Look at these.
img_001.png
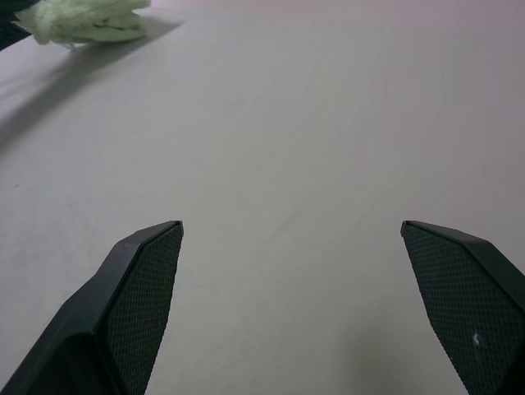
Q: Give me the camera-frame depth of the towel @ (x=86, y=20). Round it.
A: roughly 37 cm
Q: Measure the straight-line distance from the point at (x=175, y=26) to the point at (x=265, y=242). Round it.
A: roughly 36 cm
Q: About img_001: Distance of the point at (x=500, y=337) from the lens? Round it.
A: roughly 6 cm
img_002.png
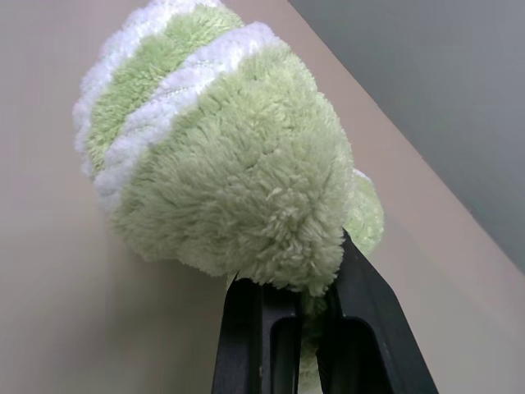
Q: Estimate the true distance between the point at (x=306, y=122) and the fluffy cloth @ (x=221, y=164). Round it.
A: roughly 2 cm
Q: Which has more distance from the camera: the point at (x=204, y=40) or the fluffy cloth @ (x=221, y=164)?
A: the point at (x=204, y=40)
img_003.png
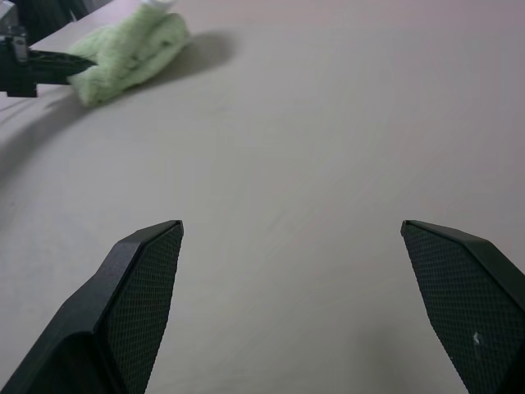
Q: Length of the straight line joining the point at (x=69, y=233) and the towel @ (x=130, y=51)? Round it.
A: roughly 21 cm
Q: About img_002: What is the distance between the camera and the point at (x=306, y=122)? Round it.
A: roughly 6 cm
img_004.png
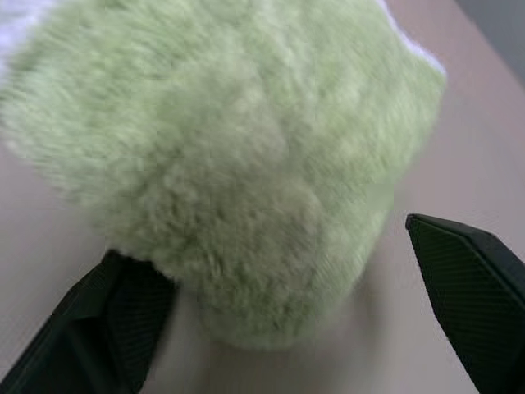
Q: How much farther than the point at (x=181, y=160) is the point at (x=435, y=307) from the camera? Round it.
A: roughly 3 cm
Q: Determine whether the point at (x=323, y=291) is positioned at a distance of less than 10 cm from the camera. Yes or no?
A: yes
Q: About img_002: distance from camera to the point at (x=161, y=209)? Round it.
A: roughly 6 cm
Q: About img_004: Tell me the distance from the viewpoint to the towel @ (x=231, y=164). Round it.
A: roughly 6 cm
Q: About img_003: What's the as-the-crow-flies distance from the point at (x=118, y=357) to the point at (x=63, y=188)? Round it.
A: roughly 25 cm
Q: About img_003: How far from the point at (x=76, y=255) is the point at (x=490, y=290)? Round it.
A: roughly 23 cm
